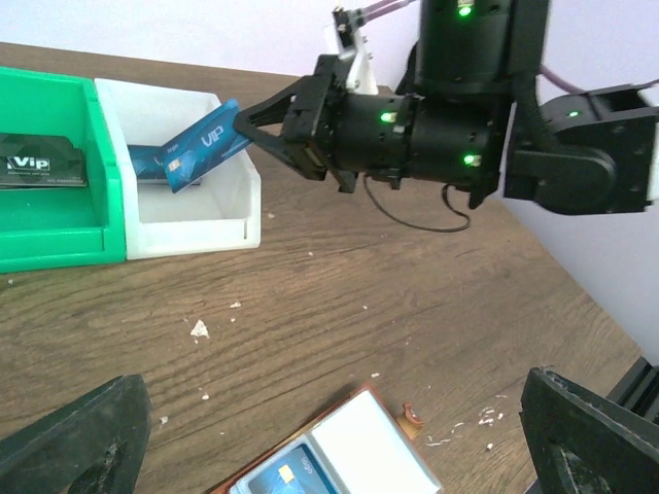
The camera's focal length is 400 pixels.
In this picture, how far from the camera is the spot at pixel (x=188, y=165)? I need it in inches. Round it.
The spot at pixel (x=188, y=165) sits about 14in away.

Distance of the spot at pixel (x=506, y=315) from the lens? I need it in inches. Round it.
Somewhere near 21in.

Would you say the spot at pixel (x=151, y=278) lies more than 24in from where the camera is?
Nope.

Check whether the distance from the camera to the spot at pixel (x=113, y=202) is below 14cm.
Nope.

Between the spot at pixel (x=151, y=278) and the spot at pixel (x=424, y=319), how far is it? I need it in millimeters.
~292mm

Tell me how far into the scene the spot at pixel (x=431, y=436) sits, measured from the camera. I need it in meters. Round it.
That's 0.37m.

